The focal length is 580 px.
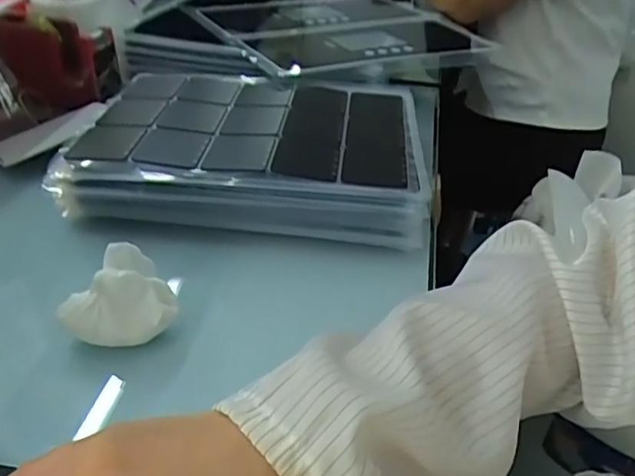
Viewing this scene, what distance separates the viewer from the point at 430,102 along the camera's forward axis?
2.605ft

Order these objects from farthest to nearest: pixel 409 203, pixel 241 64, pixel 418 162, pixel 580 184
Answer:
pixel 580 184 → pixel 241 64 → pixel 418 162 → pixel 409 203

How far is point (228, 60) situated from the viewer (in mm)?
638

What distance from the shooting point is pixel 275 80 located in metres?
0.58

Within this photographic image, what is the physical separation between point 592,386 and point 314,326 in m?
0.23

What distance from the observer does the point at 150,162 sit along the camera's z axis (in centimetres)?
43.2

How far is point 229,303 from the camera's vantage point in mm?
476

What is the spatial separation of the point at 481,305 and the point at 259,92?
347mm

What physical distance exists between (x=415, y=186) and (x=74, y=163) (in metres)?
0.26

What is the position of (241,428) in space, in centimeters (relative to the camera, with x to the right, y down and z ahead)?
(-3.0, 7.4, 22.5)

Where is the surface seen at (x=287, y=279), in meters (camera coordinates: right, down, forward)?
(-0.024, 0.033, 0.458)

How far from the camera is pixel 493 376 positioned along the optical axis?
0.879ft

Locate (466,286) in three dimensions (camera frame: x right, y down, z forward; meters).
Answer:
(0.083, 0.027, 0.323)

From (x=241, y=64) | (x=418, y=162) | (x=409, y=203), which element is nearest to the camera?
(x=409, y=203)

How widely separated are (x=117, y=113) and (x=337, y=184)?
21.5 cm

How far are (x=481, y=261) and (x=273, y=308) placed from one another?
188mm

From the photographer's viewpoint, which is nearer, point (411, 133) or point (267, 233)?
point (267, 233)

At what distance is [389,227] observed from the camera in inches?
16.81

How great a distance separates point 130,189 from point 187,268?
78 millimetres

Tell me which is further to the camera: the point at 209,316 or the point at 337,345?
the point at 209,316

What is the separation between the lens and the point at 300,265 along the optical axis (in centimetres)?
44.8

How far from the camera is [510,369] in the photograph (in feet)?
0.89

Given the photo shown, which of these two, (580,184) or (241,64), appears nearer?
(241,64)
